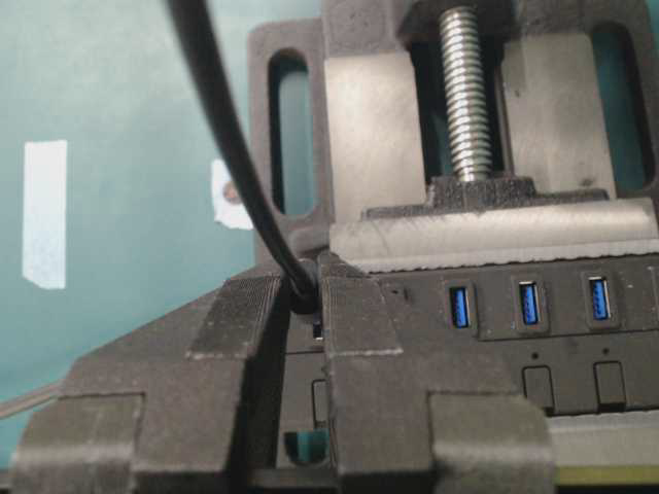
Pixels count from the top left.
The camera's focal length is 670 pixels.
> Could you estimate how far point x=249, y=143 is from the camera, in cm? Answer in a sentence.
Along the camera's viewing axis, point x=249, y=143 is 27.1 centimetres out.
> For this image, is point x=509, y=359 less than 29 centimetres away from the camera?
yes
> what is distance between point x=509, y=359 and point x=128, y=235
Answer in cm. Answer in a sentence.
The vector from point x=509, y=359 to point x=128, y=235 has a length of 15.8 centimetres.
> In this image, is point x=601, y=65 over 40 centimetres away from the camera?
no
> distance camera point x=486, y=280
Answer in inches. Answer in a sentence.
The distance from the camera to point x=486, y=280 is 8.0 inches.
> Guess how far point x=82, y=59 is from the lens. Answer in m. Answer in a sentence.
The distance between the lens and point x=82, y=59 is 0.288 metres.
